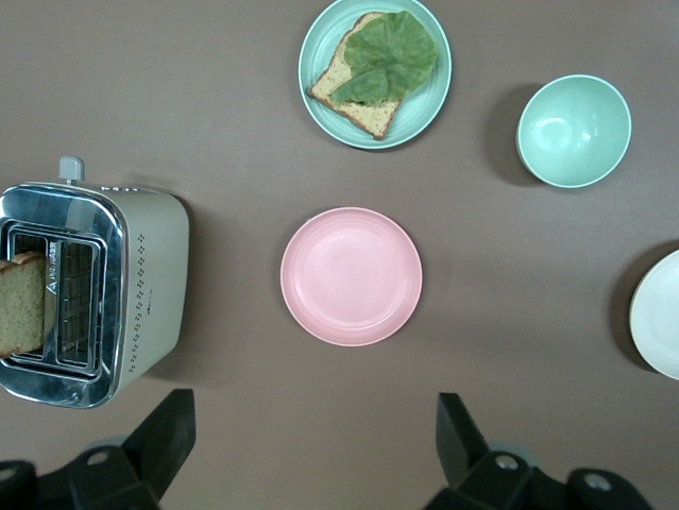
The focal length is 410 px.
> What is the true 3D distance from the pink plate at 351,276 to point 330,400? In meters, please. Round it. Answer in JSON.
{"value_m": 0.19}
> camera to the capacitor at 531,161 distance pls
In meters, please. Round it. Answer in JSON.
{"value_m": null}
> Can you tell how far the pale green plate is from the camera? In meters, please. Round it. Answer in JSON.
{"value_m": 0.55}
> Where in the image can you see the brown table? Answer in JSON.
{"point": [211, 96]}
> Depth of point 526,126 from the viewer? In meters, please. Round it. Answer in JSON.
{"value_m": 0.53}
